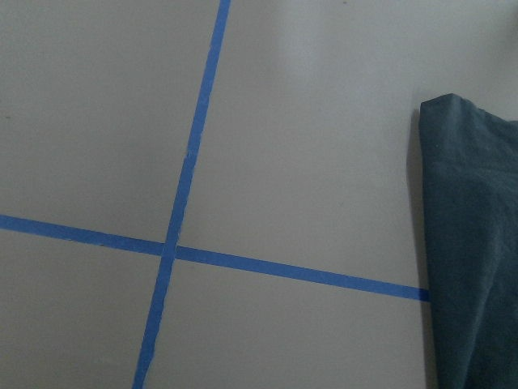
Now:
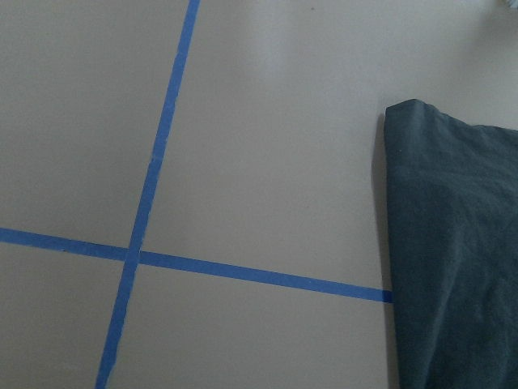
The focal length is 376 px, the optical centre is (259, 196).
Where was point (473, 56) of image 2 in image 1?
[509, 50]
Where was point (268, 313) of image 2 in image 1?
[304, 310]
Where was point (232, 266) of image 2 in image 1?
[268, 262]
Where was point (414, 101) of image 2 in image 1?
[451, 96]
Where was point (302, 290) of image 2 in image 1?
[338, 287]
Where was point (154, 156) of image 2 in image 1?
[189, 151]
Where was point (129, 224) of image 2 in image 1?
[166, 218]
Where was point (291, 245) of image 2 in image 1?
[327, 241]
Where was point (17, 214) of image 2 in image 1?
[56, 208]
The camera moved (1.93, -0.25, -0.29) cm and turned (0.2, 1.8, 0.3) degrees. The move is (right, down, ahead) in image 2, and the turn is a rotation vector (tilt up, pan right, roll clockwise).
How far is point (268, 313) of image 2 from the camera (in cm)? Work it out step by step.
Match in image 1: (304, 310)
Lens distortion: small
With the camera's turn undone = (304, 310) rotated by (-0.2, -1.8, -0.3) degrees = (293, 311)
Shift in x = 293 - 268 = 25 px
Pixels from centre = 293 - 259 = 34 px
Depth = (focal length * move right - pixels from centre * move ahead) / shift = (376 * 1.93 - 34 * (-0.29)) / 25 = (725.68 - (-9.86)) / 25 = 735.54 / 25 = 29.4 cm
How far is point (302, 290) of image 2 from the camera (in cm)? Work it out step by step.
Match in image 1: (338, 287)
Lens distortion: small
With the camera's turn undone = (338, 287) rotated by (-0.2, -1.8, -0.3) degrees = (326, 287)
Shift in x = 326 - 302 = 24 px
Pixels from centre = 326 - 259 = 67 px
Depth = (focal length * move right - pixels from centre * move ahead) / shift = (376 * 1.93 - 67 * (-0.29)) / 24 = (725.68 - (-19.43)) / 24 = 745.11 / 24 = 31.0 cm
